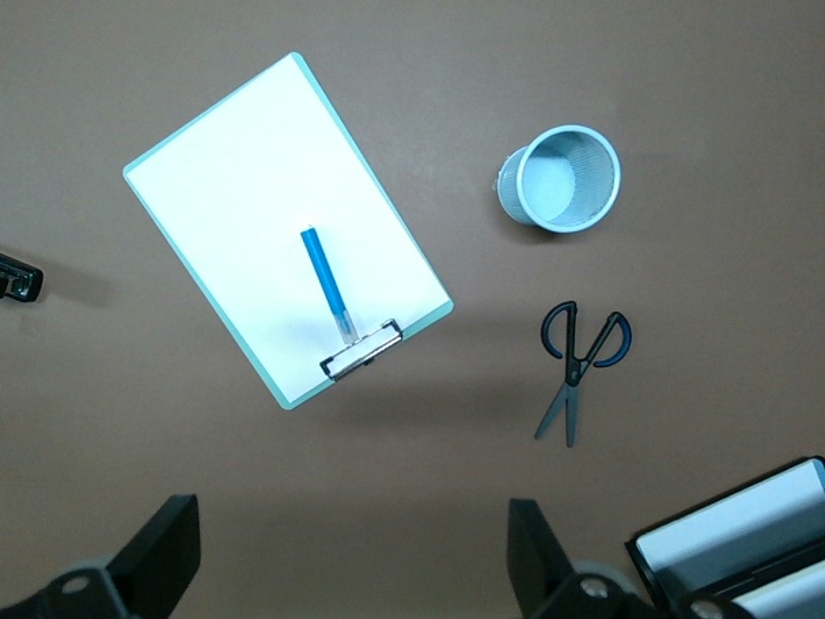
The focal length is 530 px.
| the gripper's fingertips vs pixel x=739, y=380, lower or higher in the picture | Lower. |
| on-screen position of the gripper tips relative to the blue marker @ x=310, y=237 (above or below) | Below. |
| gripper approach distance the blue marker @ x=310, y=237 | 39 cm. |
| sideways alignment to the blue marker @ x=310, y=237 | Left 7 cm. |
